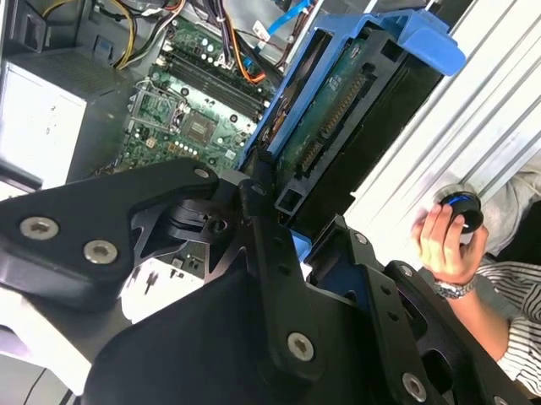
Query: Compare the depth of the spot at pixel (x=59, y=364) and the spot at pixel (x=46, y=159); which is closer to the camera?
[A] the spot at pixel (x=46, y=159)
[B] the spot at pixel (x=59, y=364)
Result: [B]
Query: What is the distance between the spot at pixel (x=496, y=289) and the spot at pixel (x=365, y=205), measured point to point?
[A] 1152 millimeters
[B] 542 millimeters
[C] 255 millimeters
Result: [B]
Query: What's the range from the camera to the spot at pixel (x=206, y=29)?
[A] 423 millimeters
[B] 786 millimeters
Result: [A]
Query: When you look at this picture and think about how far things are from the camera, which would you say is nearer, the spot at pixel (x=496, y=289) or the spot at pixel (x=423, y=295)?
[A] the spot at pixel (x=423, y=295)
[B] the spot at pixel (x=496, y=289)
Result: [A]
